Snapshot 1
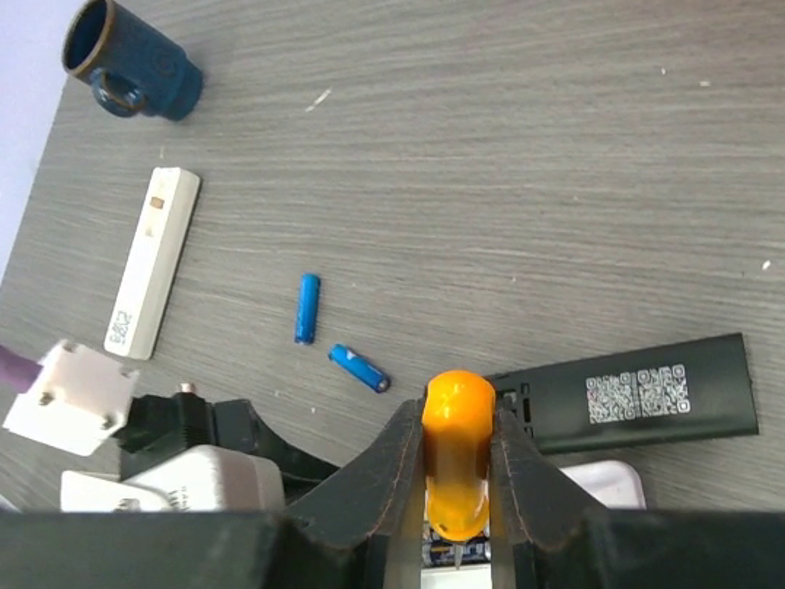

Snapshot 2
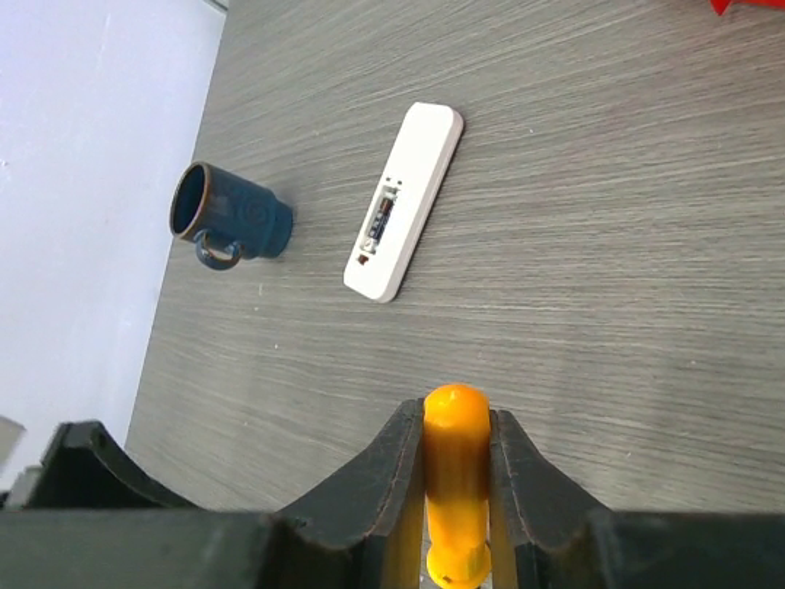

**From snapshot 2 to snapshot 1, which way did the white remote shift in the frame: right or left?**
left

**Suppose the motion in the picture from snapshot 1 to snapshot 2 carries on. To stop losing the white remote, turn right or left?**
right

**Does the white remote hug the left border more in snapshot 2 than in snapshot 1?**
no

